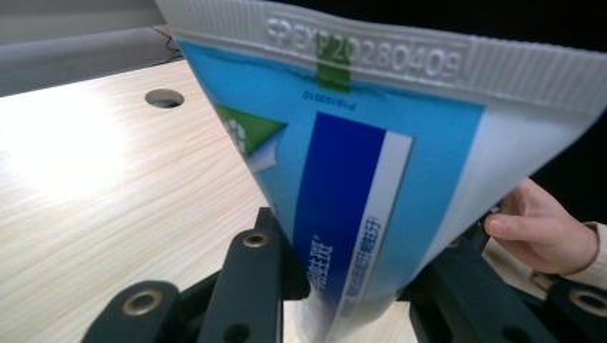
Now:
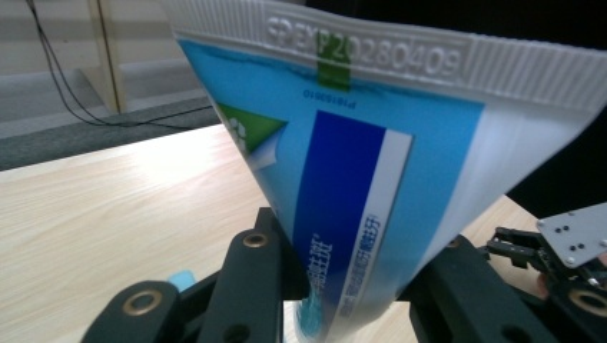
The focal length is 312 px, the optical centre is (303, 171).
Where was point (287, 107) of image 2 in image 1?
moved
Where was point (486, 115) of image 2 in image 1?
moved
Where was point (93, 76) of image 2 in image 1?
out of view
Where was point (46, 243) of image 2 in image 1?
out of view
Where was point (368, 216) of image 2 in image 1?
moved
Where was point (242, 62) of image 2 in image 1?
moved
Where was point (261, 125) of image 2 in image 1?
moved
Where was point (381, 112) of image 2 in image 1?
moved
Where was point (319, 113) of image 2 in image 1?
moved
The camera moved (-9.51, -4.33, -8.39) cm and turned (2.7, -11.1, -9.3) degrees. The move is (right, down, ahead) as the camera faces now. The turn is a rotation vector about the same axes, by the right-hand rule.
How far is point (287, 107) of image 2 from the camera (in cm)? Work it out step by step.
Same point in image 1: it moved, so can't triangulate
Depth by eye ~ 5.3 cm
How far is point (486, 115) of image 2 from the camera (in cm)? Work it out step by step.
Same point in image 1: it moved, so can't triangulate
Depth by eye ~ 4.6 cm
